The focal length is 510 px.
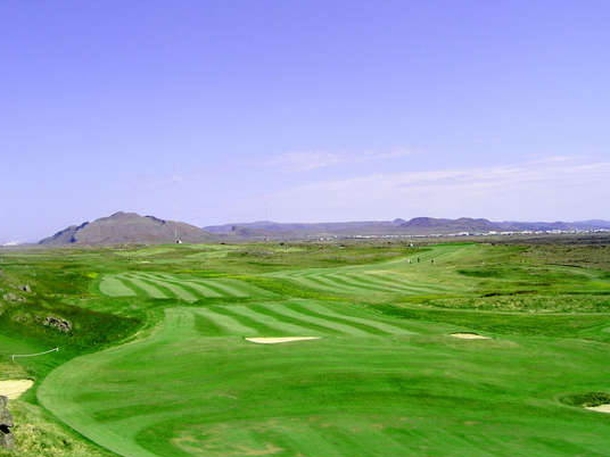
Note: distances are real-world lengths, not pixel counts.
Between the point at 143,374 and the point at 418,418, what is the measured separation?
532 inches

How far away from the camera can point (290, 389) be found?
74.3 feet

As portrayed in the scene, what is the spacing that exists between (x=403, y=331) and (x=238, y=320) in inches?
509

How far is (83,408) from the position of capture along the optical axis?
68.3ft

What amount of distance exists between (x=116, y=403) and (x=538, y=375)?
64.9 feet

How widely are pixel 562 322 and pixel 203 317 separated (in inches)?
1164

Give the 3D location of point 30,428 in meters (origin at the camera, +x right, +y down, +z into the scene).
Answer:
(-9.28, 6.75, 17.05)

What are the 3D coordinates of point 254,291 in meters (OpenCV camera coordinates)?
(-5.91, 7.38, 59.00)

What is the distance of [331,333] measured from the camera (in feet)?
118

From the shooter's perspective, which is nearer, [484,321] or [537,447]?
[537,447]

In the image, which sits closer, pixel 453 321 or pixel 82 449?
pixel 82 449

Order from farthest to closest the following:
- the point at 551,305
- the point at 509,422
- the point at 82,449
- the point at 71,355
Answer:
the point at 551,305
the point at 71,355
the point at 509,422
the point at 82,449

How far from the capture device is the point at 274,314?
43.7 metres

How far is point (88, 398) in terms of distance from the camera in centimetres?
2206

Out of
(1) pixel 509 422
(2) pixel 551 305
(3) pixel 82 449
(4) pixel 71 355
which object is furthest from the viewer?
(2) pixel 551 305

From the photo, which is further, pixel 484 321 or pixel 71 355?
pixel 484 321

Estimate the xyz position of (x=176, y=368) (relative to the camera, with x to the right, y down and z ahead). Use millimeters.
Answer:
(-6553, 7198, 25908)

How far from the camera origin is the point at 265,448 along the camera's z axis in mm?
16893

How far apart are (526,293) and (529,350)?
33127 mm

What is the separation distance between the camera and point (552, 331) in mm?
39076

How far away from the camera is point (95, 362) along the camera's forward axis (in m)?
27.9

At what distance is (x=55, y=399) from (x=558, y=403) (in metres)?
21.5

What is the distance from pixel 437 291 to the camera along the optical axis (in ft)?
226
